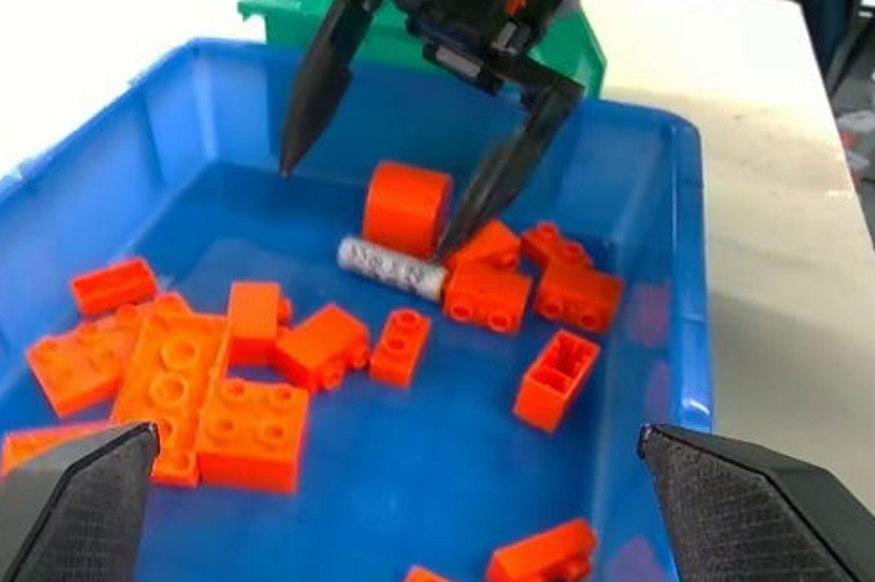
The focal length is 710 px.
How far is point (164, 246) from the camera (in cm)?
30.2
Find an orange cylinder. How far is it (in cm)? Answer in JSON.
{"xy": [410, 205], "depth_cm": 28.7}
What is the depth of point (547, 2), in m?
0.250
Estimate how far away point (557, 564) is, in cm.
19.4
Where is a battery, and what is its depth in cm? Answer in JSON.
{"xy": [390, 266], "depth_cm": 28.0}
